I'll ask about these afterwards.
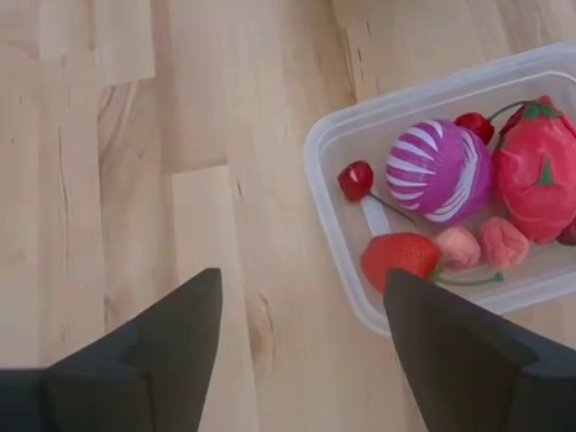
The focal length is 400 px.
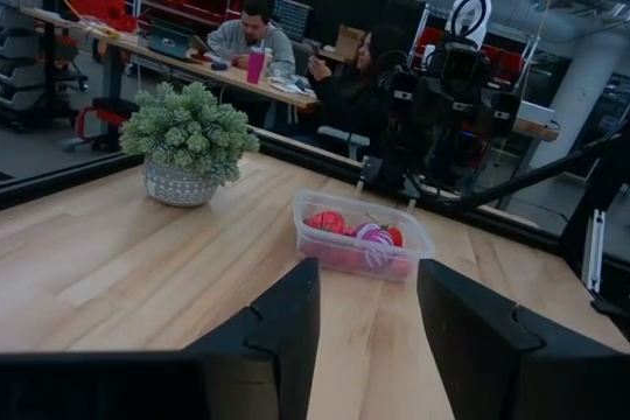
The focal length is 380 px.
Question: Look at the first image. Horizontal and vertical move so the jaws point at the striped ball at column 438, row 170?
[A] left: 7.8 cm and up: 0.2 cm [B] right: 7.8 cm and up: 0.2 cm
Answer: [B]

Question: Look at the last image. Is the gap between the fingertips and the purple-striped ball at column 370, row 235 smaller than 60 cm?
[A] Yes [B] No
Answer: [A]

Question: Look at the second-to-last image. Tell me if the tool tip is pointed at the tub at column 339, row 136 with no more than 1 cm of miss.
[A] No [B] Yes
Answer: [A]

